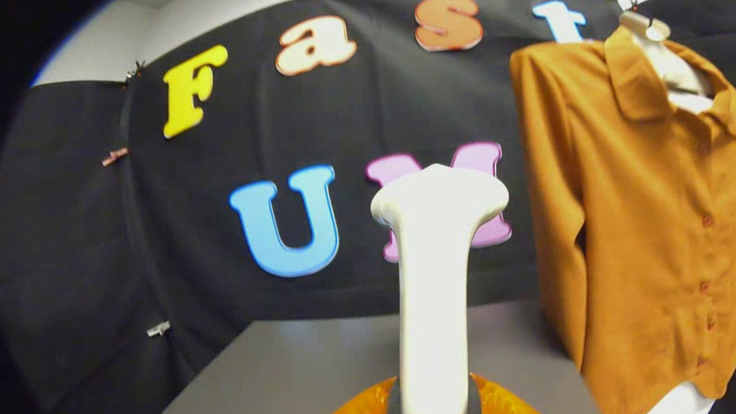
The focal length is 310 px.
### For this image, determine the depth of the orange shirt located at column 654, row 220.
~21.9 cm

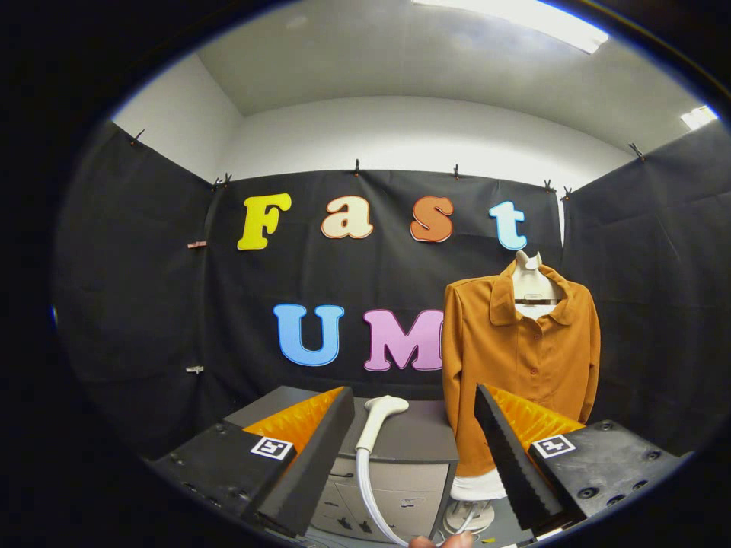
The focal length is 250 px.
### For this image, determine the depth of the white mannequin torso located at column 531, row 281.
~49.9 cm

